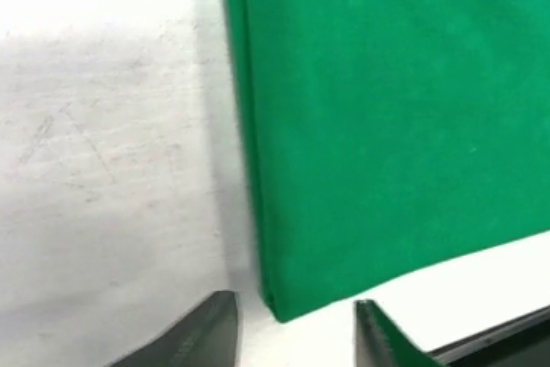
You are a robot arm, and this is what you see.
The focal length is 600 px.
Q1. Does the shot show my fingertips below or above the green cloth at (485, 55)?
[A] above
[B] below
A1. B

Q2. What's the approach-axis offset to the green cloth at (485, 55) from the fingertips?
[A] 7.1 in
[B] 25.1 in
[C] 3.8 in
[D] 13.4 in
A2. C

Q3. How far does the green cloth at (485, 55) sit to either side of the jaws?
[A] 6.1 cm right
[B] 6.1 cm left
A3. A

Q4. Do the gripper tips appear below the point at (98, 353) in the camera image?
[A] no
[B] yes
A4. A

